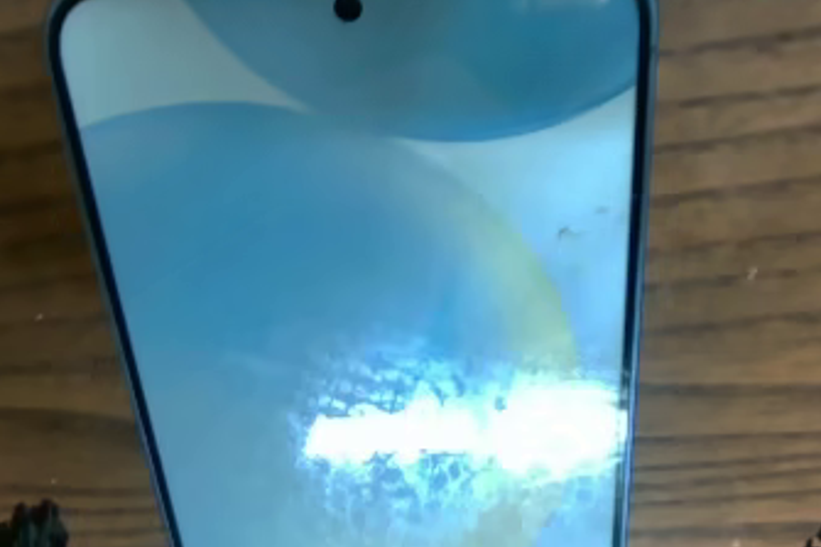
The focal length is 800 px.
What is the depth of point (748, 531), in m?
0.147
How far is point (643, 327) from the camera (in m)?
0.127
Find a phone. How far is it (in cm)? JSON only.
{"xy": [359, 126], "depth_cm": 10.2}
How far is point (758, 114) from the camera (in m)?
0.113
